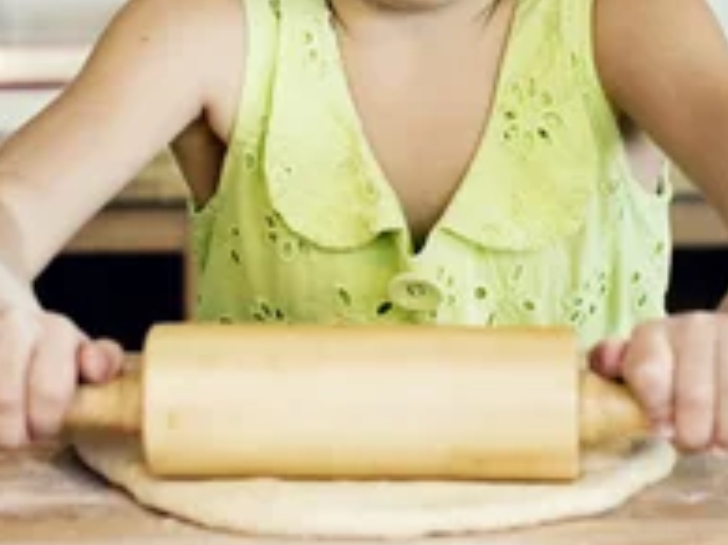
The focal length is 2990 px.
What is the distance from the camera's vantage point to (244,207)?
2.10m

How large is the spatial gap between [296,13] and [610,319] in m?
0.30

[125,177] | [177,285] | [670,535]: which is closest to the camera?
[670,535]

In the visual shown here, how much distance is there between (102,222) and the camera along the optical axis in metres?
2.84

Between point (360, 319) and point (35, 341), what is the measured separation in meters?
0.63

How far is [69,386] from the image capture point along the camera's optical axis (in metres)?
1.41

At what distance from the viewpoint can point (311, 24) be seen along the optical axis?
2.06 metres

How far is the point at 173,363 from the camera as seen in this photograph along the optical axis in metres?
1.42

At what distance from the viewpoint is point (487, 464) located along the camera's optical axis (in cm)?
142

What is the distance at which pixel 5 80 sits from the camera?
3020 mm

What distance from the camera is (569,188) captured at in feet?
6.70

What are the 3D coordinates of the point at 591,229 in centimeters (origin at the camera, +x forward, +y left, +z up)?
(206, -15, 3)

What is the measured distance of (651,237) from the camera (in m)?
2.13

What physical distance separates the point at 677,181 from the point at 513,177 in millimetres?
931

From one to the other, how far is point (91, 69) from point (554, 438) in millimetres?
674

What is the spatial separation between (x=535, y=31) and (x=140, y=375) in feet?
2.25

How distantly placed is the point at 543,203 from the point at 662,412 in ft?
2.11

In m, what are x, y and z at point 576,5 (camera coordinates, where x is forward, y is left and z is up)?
(2.04, -0.14, 0.18)

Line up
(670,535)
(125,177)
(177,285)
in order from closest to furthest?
(670,535), (125,177), (177,285)

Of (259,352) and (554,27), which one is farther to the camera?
(554,27)

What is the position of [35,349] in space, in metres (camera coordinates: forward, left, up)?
(1.43, 0.16, -0.04)

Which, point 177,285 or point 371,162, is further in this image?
point 177,285
